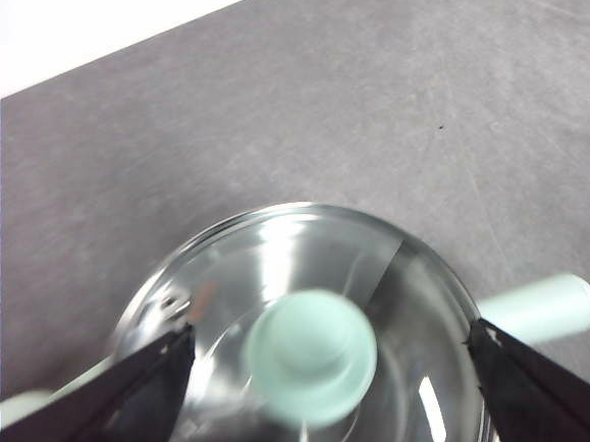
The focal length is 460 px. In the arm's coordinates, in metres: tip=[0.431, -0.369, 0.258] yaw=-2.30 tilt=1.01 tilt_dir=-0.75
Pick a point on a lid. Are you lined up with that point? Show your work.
Lid: at (229, 417)
Where the gripper would land, going straight down: (331, 390)
Error right in the image ≈ -0.043 m
Error up in the image ≈ 0.006 m (as if seen from straight overhead; perspective puts the point's pixel below the landing spot)
Image right, in the arm's axes = (cos(yaw), sin(yaw)) = (cos(-2.30), sin(-2.30)) = (-0.666, -0.746)
Image up, in the arm's axes = (-sin(yaw), cos(yaw)) = (0.746, -0.666)
Move = error right · image right + error up · image up = -0.043 · (-0.666, -0.746) + 0.006 · (0.746, -0.666) = (0.033, 0.028) m
New position = tip + move = (0.431, -0.369) + (0.033, 0.028) = (0.464, -0.341) m
Distance to move = √(0.033² + 0.028²) = 0.043 m
Lined up (within 0.02 m)? 0.043 ≥ 0.02, so no
